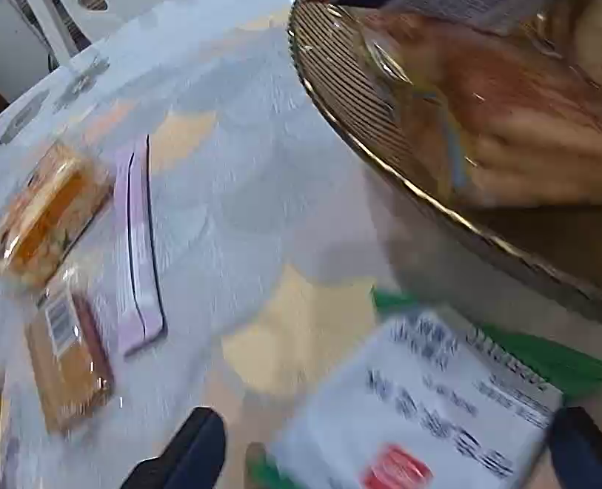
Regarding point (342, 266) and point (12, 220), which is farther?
point (12, 220)

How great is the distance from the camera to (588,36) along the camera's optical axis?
0.102m

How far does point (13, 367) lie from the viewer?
20.0 cm

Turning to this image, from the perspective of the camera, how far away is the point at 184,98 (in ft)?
0.849

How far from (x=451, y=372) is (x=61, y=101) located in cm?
46.3

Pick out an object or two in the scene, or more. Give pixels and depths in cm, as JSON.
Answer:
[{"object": "white-and-green packet", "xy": [422, 448], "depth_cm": 9.1}]

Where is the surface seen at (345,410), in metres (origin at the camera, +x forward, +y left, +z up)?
(0.103, -0.010, -0.039)

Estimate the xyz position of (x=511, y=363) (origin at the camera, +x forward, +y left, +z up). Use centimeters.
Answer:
(9.3, -4.7, -2.7)

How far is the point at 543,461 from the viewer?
0.093 meters

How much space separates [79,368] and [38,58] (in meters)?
1.862

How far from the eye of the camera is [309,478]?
99mm

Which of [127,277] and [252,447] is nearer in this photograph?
[252,447]

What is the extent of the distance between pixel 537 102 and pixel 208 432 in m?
0.110

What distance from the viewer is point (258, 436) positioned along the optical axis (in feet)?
0.426

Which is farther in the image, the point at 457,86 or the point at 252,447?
the point at 252,447

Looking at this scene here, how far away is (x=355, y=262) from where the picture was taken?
0.149 meters

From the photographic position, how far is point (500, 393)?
90 mm

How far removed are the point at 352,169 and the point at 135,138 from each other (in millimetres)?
150
